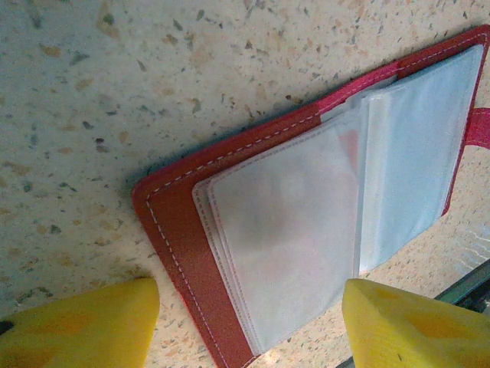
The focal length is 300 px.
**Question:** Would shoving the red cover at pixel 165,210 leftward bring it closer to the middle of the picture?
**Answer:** no

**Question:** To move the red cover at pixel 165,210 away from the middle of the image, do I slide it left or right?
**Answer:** left

